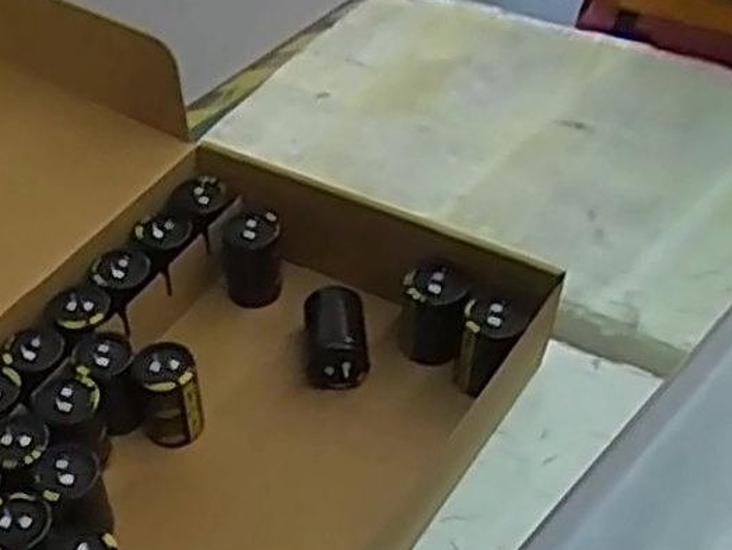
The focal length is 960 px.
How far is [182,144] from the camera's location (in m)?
0.622

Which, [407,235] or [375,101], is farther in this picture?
[375,101]

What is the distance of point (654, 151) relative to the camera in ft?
2.416

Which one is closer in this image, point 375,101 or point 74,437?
point 74,437

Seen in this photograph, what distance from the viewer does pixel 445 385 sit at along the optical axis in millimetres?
562

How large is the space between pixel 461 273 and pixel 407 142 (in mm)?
195

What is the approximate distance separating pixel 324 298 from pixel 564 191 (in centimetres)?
21.3

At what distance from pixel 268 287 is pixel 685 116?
342 mm

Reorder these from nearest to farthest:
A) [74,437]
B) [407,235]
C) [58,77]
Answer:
[74,437], [407,235], [58,77]

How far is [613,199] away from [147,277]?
1.034 feet

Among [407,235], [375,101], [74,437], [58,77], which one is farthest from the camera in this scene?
[375,101]

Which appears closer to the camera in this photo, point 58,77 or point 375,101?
point 58,77

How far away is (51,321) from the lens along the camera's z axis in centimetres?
53.1

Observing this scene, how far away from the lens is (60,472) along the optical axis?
0.450 meters

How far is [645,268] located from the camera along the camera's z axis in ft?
2.089

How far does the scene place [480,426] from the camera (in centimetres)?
47.7

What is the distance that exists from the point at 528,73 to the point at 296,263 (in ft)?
0.920

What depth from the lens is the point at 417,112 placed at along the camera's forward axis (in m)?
0.762

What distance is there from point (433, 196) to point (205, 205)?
16.7cm

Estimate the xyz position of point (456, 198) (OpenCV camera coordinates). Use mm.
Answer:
(57, -50, 692)

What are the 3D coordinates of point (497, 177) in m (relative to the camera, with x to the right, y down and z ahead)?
(0.086, -0.065, 0.715)

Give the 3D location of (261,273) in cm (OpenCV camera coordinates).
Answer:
(-6.4, 0.0, 58.6)

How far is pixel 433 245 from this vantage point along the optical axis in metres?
0.575
